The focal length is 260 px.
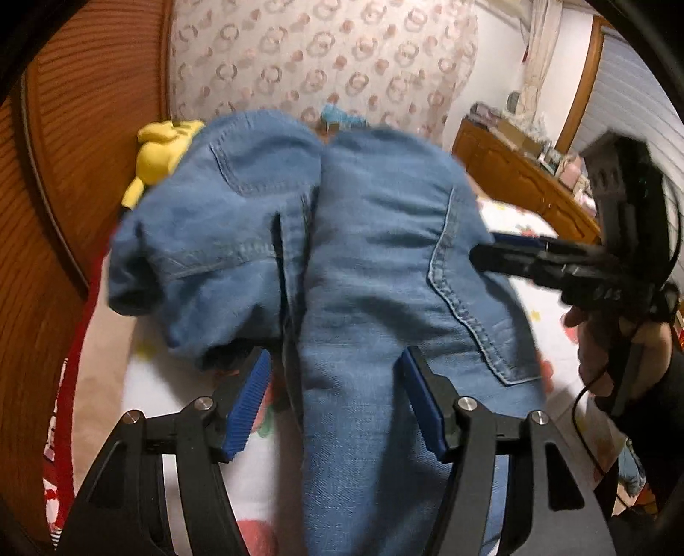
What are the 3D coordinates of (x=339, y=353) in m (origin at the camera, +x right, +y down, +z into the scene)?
(0.002, 0.027, 0.109)

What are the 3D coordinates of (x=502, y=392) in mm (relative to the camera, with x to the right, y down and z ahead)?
(81, 51, 103)

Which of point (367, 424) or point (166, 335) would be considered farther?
point (166, 335)

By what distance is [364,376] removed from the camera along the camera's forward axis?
0.339 ft

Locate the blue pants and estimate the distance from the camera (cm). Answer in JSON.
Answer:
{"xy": [364, 265], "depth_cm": 12.6}

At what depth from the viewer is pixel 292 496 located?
0.365 ft

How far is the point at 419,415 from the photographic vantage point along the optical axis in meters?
0.08

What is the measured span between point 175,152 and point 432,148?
0.72m

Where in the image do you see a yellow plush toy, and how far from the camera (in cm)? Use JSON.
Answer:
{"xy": [165, 150], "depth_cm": 56.7}

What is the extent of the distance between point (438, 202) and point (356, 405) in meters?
0.13

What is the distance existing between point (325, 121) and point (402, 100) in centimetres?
60.9

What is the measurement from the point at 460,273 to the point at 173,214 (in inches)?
6.43

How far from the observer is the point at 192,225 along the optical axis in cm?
13.0

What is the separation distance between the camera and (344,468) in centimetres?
8.3

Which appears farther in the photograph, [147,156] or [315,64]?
[315,64]

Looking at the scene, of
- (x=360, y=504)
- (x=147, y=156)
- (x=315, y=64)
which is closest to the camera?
(x=360, y=504)

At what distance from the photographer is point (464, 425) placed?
2.52 inches

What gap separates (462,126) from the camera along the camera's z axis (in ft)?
5.60

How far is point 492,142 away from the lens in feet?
4.74
